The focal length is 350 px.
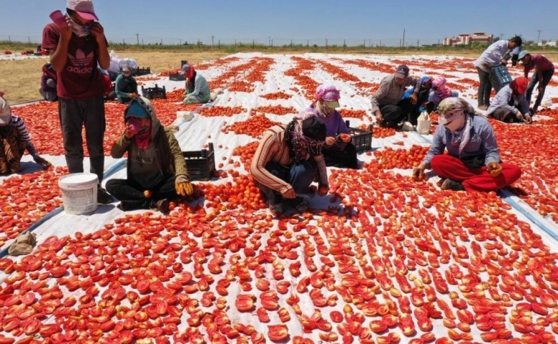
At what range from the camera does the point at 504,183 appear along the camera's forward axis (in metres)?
4.75

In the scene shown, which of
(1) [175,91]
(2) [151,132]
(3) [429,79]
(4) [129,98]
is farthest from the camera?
(1) [175,91]

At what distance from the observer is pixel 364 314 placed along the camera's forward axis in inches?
110

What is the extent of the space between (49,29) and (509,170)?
5.89 metres

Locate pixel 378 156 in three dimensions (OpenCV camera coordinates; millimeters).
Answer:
(1848, -287, 6617)

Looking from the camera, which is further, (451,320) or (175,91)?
(175,91)

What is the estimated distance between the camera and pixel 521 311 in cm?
277

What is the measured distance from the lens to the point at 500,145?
6992mm

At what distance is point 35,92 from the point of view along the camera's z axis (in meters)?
14.8

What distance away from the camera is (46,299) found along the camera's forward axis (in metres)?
2.92

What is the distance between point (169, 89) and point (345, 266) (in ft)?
49.0

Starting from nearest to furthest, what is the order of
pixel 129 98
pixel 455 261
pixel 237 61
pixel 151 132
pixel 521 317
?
1. pixel 521 317
2. pixel 455 261
3. pixel 151 132
4. pixel 129 98
5. pixel 237 61

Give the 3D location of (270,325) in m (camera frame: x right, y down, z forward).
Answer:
(-0.07, 1.18, 2.75)

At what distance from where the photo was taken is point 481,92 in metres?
11.2

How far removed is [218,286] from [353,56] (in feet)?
165

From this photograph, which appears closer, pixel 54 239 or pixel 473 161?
pixel 54 239

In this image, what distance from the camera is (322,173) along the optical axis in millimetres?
4504

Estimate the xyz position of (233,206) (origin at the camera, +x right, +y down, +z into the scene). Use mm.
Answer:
(-580, 443, 4527)

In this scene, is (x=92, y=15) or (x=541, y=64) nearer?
(x=92, y=15)

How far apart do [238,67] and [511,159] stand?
23923mm

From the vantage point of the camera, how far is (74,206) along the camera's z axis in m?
4.27

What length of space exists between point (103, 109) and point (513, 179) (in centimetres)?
553

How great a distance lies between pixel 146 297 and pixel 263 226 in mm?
1515
